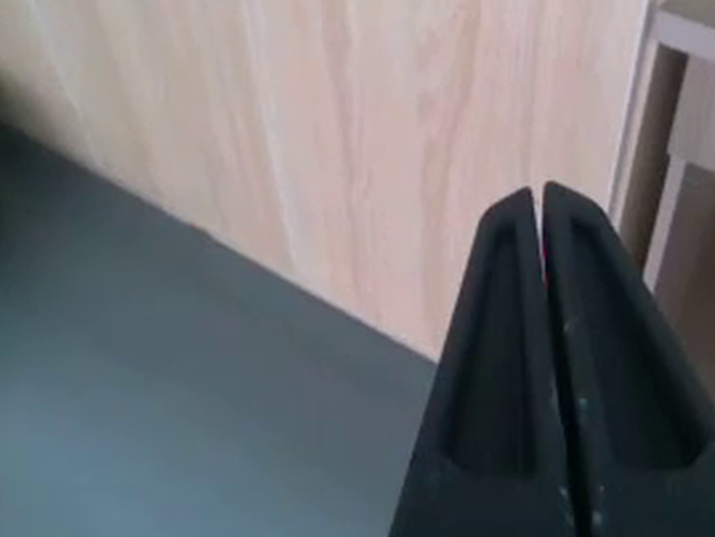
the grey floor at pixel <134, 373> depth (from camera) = 102.8 centimeters.
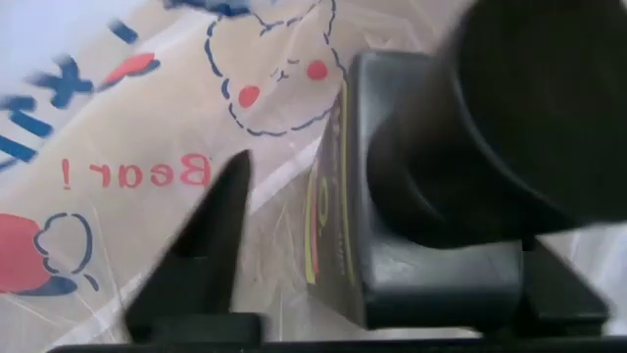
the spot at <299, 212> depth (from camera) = 16.5 centimeters.
